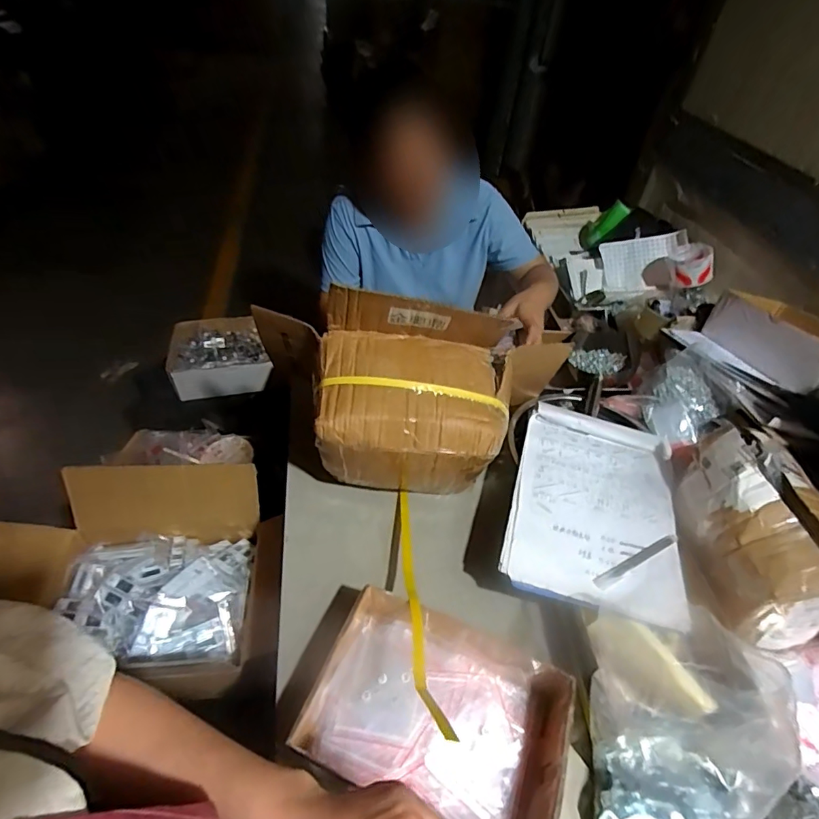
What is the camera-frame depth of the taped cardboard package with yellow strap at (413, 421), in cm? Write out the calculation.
Opposite edges: (316, 412), (508, 412)
Physical size parallel to the image plane ≈ 27.0 cm
Apparent size = 508 − 316 = 192 px
Focal length ≈ 490 px
Distance from the camera = focal length × physical size ÷ apparent size = 490 × 27.0 ÷ 192 = 68.9 cm
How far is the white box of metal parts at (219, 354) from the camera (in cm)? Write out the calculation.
Opposite edges: (166, 365), (272, 365)
Physical size parallel to the image plane ≈ 27.3 cm
Apparent size = 272 − 166 = 106 px
Distance from the camera = focal length × physical size ÷ apparent size = 490 × 27.3 ÷ 106 = 126.2 cm
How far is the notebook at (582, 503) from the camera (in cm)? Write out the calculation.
Opposite edges: (500, 554), (688, 609)
Physical size parallel to the image plane ≈ 27.1 cm
Apparent size = √((688 − 500)² + (609 − 554)²) = 196 px
Distance from the camera = focal length × physical size ÷ apparent size = 490 × 27.1 ÷ 196 = 67.8 cm
